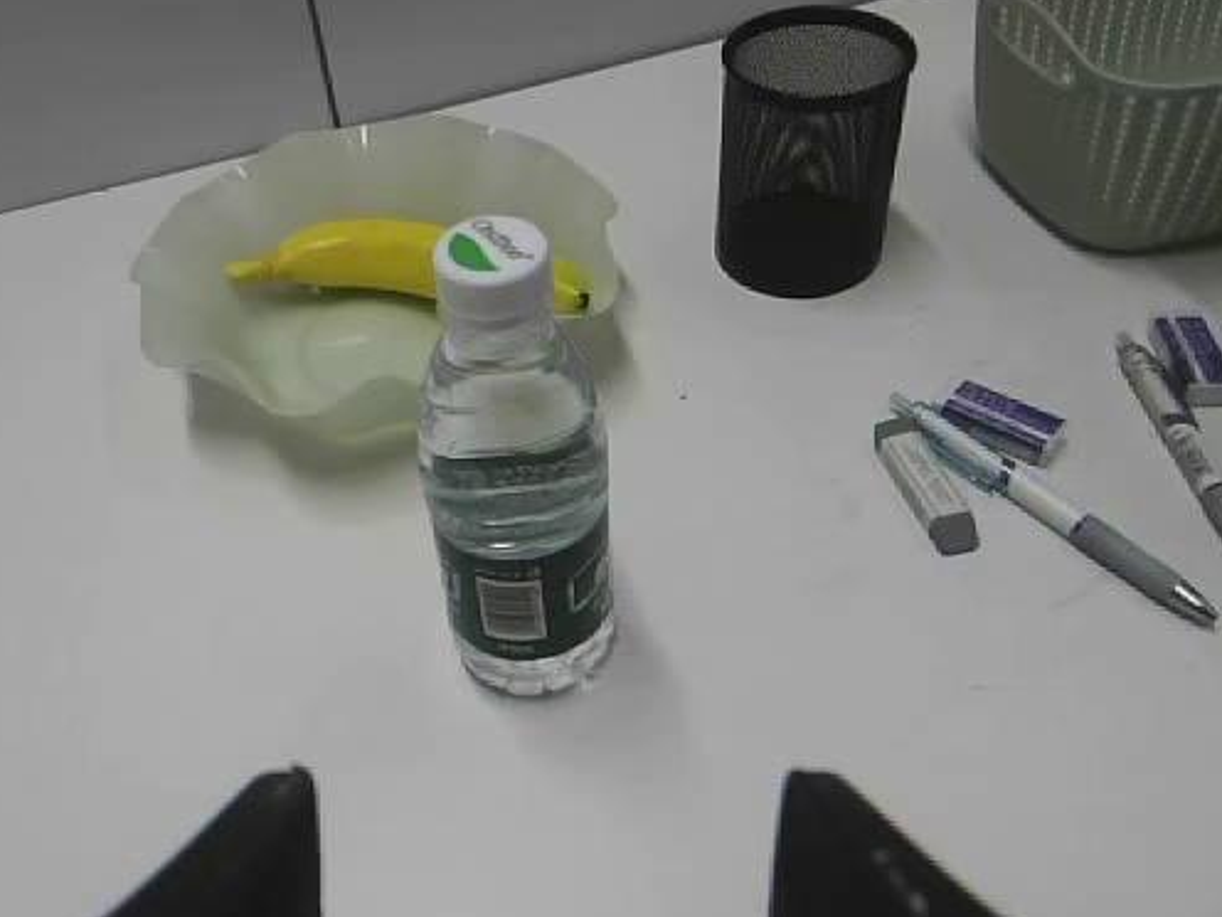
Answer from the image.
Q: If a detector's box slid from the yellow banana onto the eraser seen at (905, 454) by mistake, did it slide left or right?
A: Right
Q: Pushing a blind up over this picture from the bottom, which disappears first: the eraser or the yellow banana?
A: The eraser
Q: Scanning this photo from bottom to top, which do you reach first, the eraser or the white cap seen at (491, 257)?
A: The eraser
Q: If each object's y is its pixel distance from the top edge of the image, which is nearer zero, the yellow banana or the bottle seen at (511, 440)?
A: The yellow banana
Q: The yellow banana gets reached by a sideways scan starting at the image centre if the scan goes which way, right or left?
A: Left
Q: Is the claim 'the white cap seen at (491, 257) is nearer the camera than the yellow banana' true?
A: Yes
